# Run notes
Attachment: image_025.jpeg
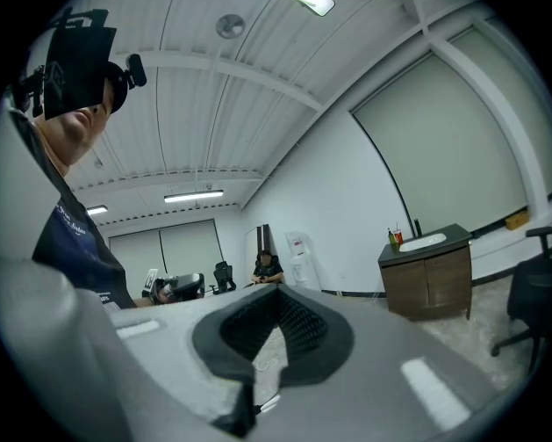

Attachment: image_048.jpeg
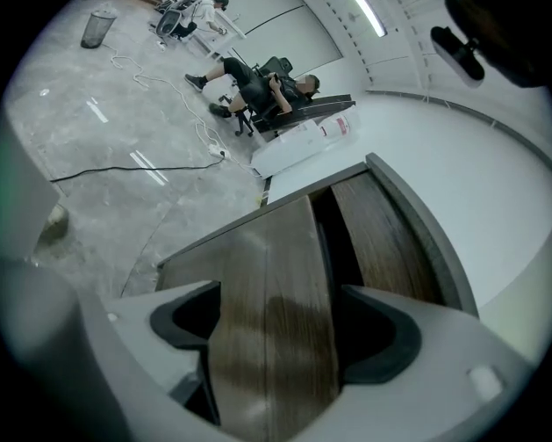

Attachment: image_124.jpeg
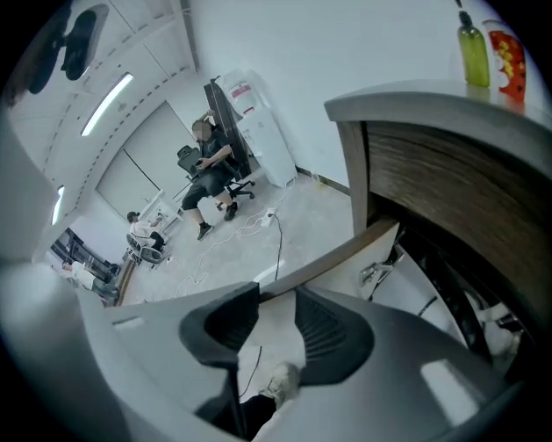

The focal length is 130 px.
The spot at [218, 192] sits 1.3 m from the camera.
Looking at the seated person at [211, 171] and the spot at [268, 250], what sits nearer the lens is the spot at [268, 250].
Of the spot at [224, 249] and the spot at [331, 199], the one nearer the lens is the spot at [331, 199].
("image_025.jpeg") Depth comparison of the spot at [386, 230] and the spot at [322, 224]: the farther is the spot at [322, 224].
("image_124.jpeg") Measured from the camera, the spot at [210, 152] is 1.3 m away.
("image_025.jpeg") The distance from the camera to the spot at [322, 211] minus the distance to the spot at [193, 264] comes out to -1.4 m.
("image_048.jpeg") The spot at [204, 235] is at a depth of 0.7 m.
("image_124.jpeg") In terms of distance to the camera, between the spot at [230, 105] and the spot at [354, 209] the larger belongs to the spot at [230, 105].
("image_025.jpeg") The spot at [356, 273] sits 1.6 m from the camera.
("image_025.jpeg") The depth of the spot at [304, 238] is 2.4 m.
